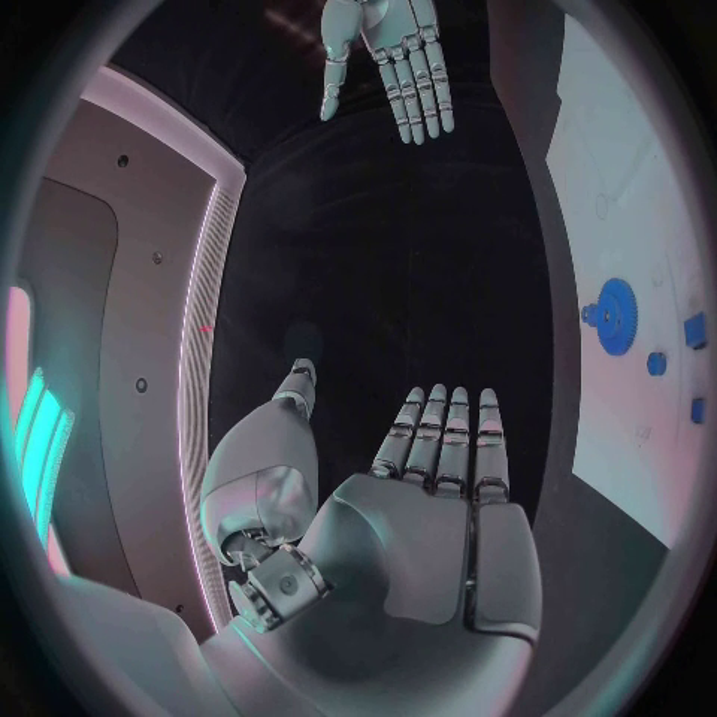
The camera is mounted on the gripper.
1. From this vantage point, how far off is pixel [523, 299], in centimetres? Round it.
About 49 cm from the camera.
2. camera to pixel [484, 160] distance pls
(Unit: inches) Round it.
Roughly 22 in from the viewpoint.
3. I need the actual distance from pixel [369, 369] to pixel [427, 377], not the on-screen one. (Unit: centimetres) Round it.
Looks like 20 cm.
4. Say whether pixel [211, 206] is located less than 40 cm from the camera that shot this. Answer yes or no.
No
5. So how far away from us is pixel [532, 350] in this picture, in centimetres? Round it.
The depth is 47 cm.
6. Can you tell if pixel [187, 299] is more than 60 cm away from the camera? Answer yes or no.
Yes
